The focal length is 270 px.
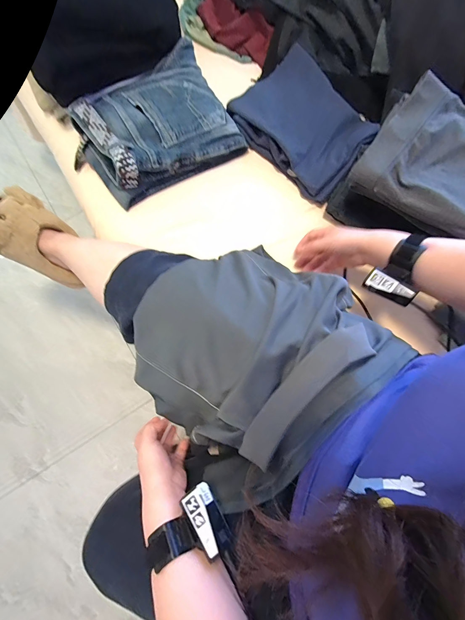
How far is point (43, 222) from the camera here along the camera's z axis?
60.5 cm

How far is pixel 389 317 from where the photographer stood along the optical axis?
1.714 ft

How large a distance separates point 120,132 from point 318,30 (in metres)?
0.523

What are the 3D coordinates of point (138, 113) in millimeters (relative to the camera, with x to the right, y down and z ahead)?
(-192, -401, 558)

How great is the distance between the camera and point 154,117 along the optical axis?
55.8cm

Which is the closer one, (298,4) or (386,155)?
(386,155)

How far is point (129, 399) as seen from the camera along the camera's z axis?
3.009 feet

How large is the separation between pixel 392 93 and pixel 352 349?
1.709 feet

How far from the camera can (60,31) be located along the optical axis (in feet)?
1.729

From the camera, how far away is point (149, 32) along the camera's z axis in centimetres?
60.1

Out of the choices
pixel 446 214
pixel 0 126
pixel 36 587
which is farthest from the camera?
pixel 0 126

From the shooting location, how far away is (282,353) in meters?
0.336

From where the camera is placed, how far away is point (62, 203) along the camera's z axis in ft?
3.742

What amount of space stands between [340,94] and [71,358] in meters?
1.117

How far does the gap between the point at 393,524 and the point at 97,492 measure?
96.5 centimetres

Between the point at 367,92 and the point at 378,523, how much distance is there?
0.832 meters

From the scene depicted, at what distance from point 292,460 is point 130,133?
0.643 m

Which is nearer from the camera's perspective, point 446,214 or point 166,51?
point 446,214

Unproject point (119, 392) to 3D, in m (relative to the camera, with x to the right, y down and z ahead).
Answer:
(-0.381, 0.279, 0.923)

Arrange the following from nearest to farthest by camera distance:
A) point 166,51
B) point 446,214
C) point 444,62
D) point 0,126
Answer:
1. point 446,214
2. point 444,62
3. point 166,51
4. point 0,126

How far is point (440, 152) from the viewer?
445 millimetres

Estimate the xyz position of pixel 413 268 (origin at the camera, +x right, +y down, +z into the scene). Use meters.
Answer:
(0.265, -0.060, 0.401)

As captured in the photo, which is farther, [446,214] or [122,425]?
[122,425]
